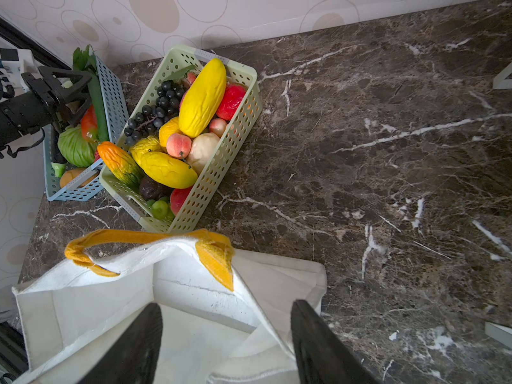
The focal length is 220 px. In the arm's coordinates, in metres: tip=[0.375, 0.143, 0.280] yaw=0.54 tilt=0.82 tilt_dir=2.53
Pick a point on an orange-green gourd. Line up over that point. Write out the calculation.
Orange-green gourd: pixel (119, 162)
Where the gripper would land: (292, 269)
Error right in the image ≈ -0.282 m
Error up in the image ≈ 0.174 m
Image right, in the arm's axes = (cos(yaw), sin(yaw)) = (cos(0.54), sin(0.54)) = (0.858, 0.514)
Image up, in the arm's axes = (-sin(yaw), cos(yaw)) = (-0.514, 0.858)
Move = error right × image right + error up × image up = -0.282 × (0.858, 0.514) + 0.174 × (-0.514, 0.858) = (-0.331, 0.004) m
New position = tip + move = (0.375, 0.143) + (-0.331, 0.004) = (0.044, 0.147) m
Distance to move = √((-0.331)² + 0.004²) = 0.331 m
Lined up before the move (within 0.02 m)? 0.331 ≥ 0.02, so no
